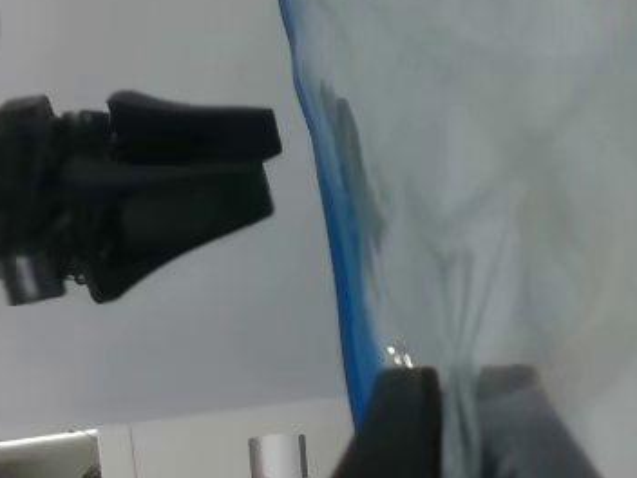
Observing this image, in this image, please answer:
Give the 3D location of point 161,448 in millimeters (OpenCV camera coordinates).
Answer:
(-209, 281, 1528)

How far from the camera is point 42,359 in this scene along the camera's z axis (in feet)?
3.290

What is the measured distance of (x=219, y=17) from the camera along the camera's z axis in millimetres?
866

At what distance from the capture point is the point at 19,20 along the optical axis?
870 millimetres

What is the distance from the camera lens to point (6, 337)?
0.987m

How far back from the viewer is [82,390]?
102.4 cm

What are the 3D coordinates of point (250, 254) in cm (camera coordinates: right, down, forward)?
(-6.0, 1.3, 97.3)

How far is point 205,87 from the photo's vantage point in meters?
0.894

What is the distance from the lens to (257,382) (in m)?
1.057

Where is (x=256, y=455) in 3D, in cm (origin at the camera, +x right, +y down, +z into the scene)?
(-8.4, 29.7, 154.4)

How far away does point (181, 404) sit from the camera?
41.52 inches

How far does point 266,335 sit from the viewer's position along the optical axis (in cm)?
102.9

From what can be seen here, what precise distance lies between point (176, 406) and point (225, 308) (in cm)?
11.7

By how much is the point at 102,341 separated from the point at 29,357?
0.063 meters

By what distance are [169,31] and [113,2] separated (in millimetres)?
47
